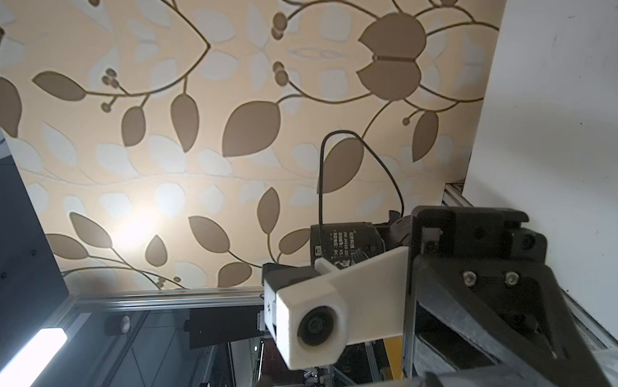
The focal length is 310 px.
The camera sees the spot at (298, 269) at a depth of 18 cm.
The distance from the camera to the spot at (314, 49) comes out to 63 cm.
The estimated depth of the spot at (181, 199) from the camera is 76 cm.
